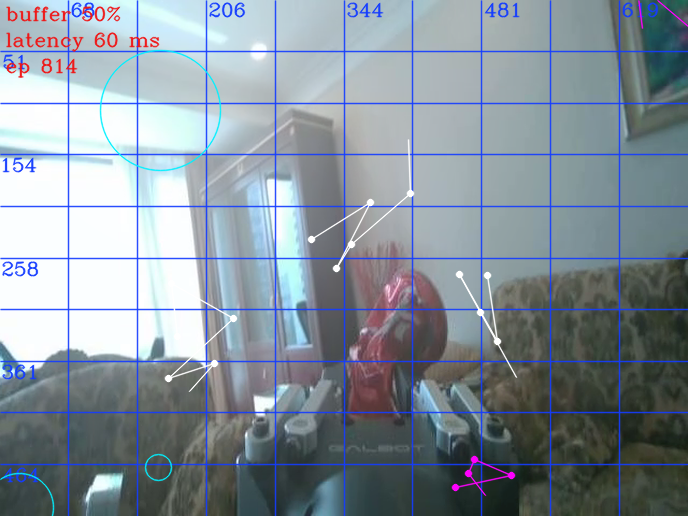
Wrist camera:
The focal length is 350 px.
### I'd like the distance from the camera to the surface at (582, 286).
1.52 m

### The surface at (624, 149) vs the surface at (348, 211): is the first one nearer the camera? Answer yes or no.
yes

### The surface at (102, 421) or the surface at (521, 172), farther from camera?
the surface at (521, 172)

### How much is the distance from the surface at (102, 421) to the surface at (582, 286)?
1.99 m

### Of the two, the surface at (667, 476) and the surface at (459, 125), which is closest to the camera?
the surface at (667, 476)

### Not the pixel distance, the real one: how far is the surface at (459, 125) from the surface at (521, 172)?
0.44 m

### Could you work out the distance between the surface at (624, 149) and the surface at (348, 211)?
1.76 m

